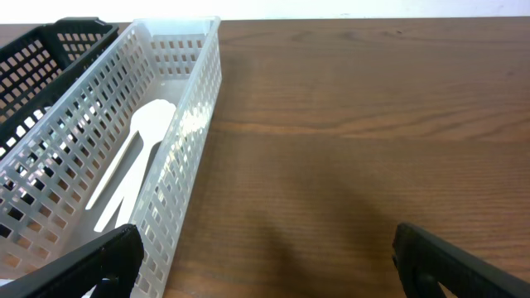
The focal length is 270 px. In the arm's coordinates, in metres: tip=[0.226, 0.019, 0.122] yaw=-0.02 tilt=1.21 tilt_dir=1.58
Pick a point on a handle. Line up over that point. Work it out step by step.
Handle: at (117, 160)
Where the gripper would land: below the picture
Offset right in the picture ≈ -0.173 m
Offset up in the picture ≈ 0.159 m
Picture right, in the arm's axes = (cos(yaw), sin(yaw)) = (cos(-0.02), sin(-0.02)) = (1.000, -0.020)
Picture up, in the arm's axes = (-sin(yaw), cos(yaw)) = (0.020, 1.000)
Move = offset right · picture right + offset up · picture up = -0.173 · (1.000, -0.020) + 0.159 · (0.020, 1.000) = (-0.170, 0.162) m
New position = tip + move = (0.226, 0.019) + (-0.170, 0.162) = (0.056, 0.181) m
Distance to move = √((-0.170)² + 0.162²) = 0.235 m
Lined up already (within 0.02 m)? 0.235 ≥ 0.02, so no
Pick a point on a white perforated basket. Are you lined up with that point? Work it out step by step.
White perforated basket: at (159, 63)
Where the gripper would land: below the picture
Offset right in the picture ≈ -0.160 m
Offset up in the picture ≈ 0.322 m
Picture right, in the arm's axes = (cos(yaw), sin(yaw)) = (cos(-0.02), sin(-0.02)) = (1.000, -0.020)
Picture up, in the arm's axes = (-sin(yaw), cos(yaw)) = (0.020, 1.000)
Move = offset right · picture right + offset up · picture up = -0.160 · (1.000, -0.020) + 0.322 · (0.020, 1.000) = (-0.154, 0.325) m
New position = tip + move = (0.226, 0.019) + (-0.154, 0.325) = (0.072, 0.344) m
Distance to move = √((-0.154)² + 0.325²) = 0.360 m
Lined up (within 0.02 m)? 0.360 ≥ 0.02, so no
